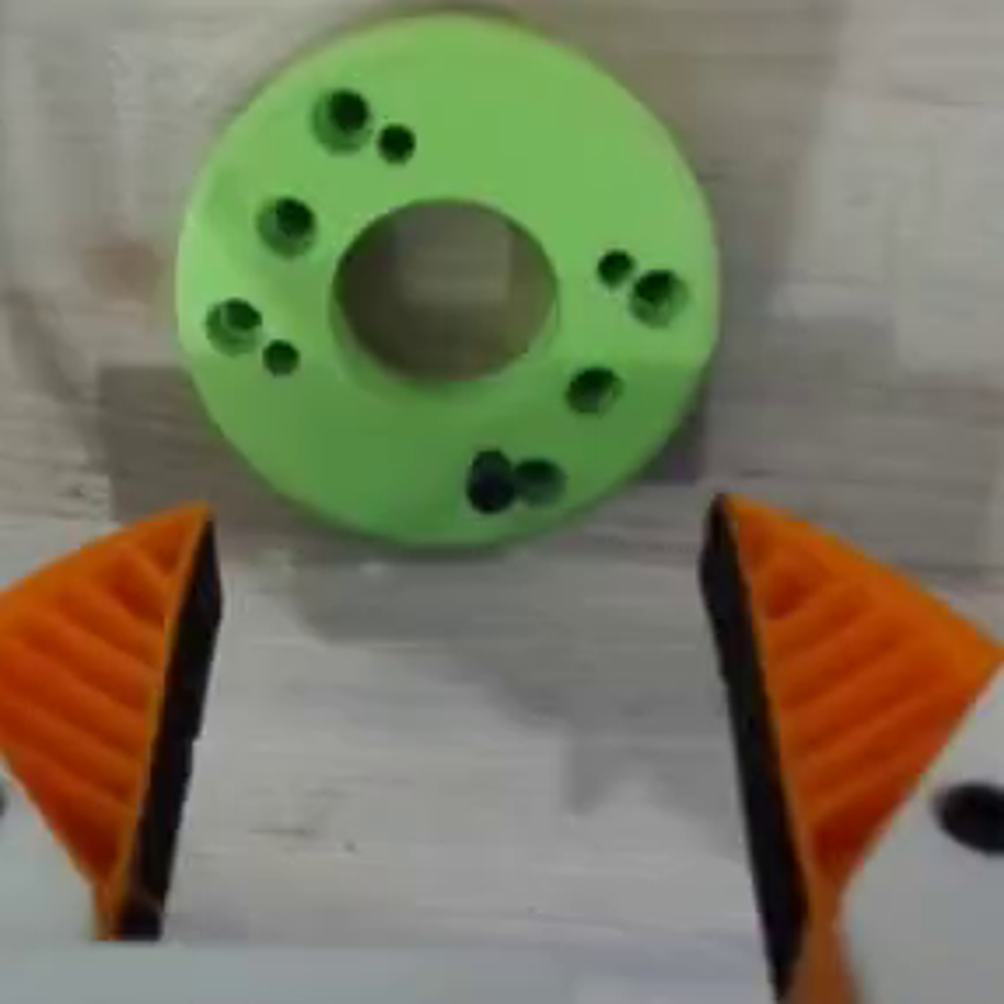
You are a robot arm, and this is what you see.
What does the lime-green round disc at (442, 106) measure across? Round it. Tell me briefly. Width-wise, the lime-green round disc at (442, 106) comes in at 0.09 m.
